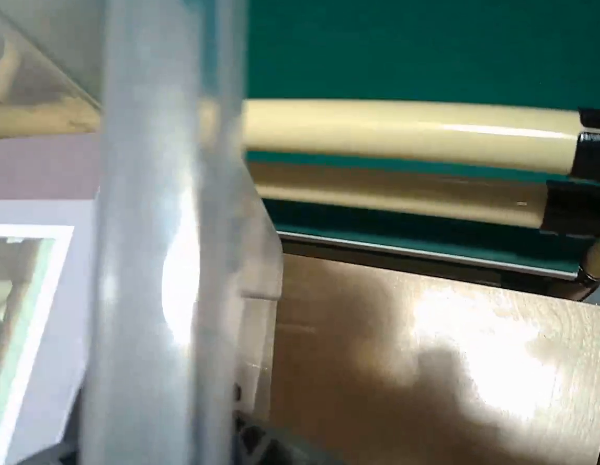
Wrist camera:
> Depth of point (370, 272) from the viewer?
Approximately 18.5 inches
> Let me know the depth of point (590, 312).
Approximately 16.9 inches
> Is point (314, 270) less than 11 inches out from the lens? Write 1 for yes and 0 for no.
0
